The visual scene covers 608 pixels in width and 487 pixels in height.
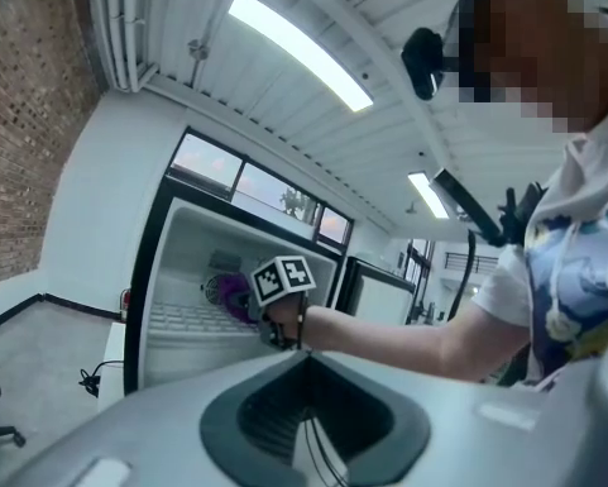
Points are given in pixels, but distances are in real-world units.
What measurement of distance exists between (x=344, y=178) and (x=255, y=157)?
1.428 m

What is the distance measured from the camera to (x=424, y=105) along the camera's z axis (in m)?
1.242

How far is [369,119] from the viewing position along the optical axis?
1.718m

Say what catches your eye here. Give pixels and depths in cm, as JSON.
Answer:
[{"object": "cloth", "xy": [228, 299], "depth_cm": 39.3}]

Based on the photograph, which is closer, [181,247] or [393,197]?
[181,247]

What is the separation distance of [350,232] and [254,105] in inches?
111.33

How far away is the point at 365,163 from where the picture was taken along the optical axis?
2.474 m

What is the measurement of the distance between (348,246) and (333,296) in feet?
11.518

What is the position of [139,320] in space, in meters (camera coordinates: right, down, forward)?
(-0.203, 0.091, 0.180)

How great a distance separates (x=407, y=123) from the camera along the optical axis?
5.179ft

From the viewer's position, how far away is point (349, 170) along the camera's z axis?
9.032ft

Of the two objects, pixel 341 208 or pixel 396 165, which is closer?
pixel 396 165

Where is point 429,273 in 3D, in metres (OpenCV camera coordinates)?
(2.731, 0.624, 3.686)

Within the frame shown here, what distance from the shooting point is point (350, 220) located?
12.851 feet

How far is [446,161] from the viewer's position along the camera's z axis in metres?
1.620

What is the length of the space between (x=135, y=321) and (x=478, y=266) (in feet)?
15.427

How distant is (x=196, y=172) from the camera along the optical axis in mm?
2195

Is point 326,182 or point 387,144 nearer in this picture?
point 387,144
